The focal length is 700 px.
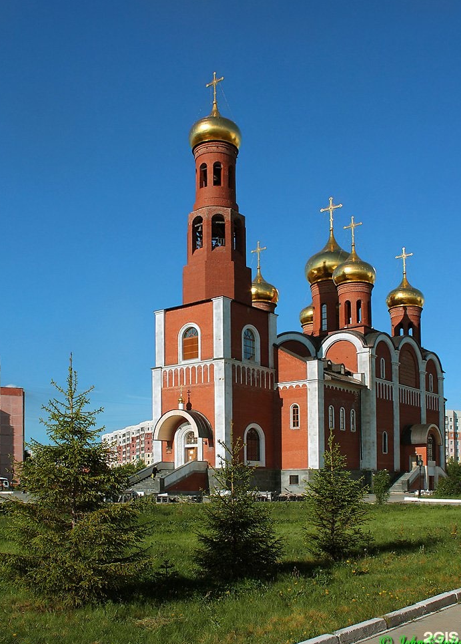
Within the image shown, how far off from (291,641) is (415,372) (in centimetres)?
3732

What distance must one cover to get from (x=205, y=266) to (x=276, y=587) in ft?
74.6

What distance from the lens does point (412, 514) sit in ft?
65.2

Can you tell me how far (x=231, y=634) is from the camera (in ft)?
22.0

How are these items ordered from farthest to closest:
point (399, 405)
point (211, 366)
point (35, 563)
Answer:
point (399, 405)
point (211, 366)
point (35, 563)

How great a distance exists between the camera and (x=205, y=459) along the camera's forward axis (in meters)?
29.0

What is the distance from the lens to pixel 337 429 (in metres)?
33.6

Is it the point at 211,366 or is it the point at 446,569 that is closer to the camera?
the point at 446,569

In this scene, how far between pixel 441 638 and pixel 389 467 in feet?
105

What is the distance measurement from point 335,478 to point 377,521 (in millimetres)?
7885

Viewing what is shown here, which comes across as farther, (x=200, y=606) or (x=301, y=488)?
(x=301, y=488)

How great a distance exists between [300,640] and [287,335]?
3271cm

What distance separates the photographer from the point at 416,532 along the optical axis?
49.0 feet

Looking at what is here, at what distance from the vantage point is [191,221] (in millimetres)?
31833

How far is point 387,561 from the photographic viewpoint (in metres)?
11.0

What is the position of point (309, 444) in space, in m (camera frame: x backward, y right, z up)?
(-31.28, 3.53, -5.44)

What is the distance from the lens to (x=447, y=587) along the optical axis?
856 cm

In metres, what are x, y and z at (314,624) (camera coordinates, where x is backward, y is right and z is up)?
(-6.92, 0.83, -2.97)

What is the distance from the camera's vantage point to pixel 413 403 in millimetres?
41149

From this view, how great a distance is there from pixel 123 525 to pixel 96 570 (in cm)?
67

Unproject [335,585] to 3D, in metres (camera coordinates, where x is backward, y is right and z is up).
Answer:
(-9.04, 1.35, -3.38)

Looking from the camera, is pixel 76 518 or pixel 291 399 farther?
pixel 291 399

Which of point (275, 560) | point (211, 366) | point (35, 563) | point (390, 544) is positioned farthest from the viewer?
point (211, 366)
